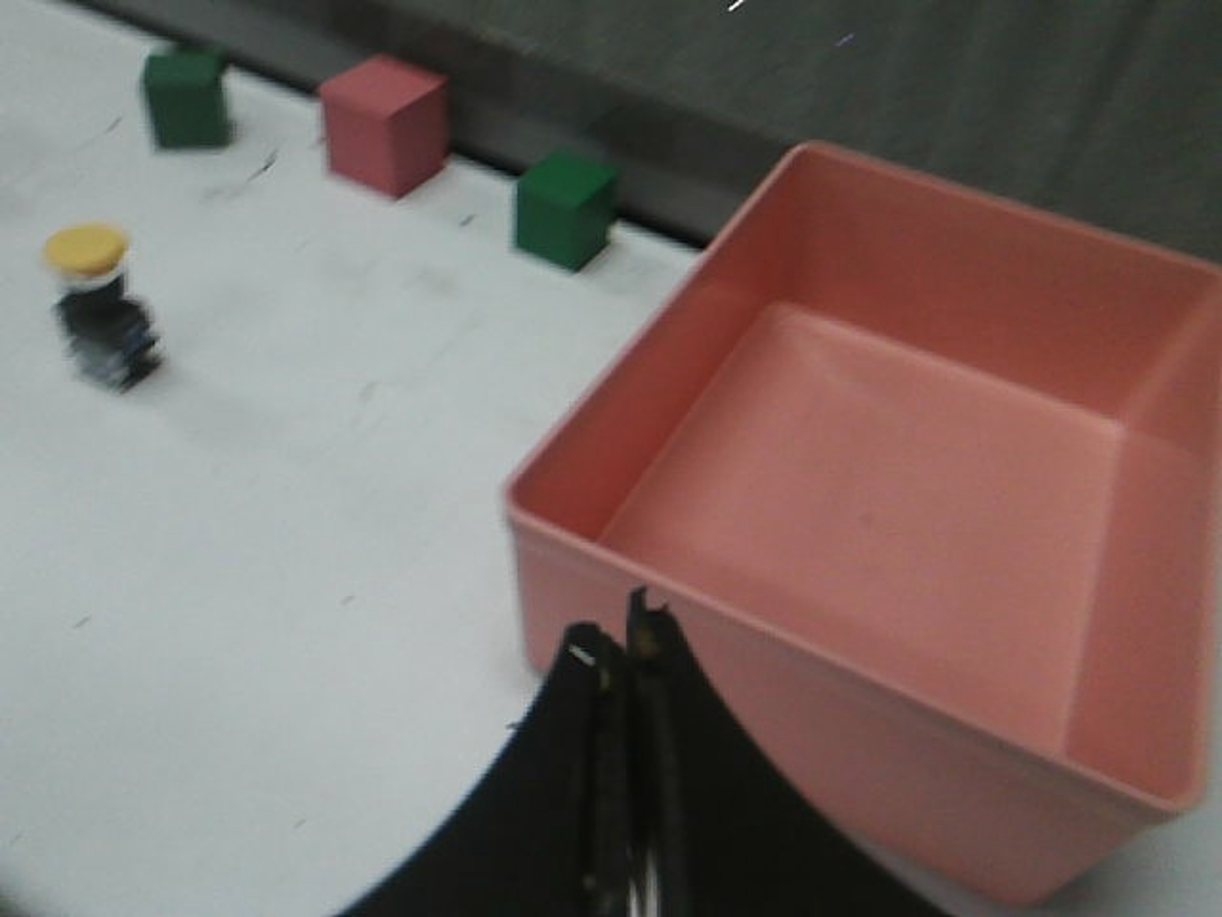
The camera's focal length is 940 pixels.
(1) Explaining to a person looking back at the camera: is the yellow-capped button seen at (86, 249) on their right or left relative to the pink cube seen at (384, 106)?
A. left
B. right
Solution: B
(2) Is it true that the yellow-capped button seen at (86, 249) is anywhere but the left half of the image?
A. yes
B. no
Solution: B
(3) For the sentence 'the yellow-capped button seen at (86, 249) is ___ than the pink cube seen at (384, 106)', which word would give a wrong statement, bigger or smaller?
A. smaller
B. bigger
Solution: B
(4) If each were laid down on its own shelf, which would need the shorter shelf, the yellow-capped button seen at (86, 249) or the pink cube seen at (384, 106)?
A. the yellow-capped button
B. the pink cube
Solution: A
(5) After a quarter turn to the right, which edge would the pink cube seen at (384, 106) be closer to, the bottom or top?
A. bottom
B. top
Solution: B
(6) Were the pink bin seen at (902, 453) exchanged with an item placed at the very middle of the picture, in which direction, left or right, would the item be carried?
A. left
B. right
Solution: B
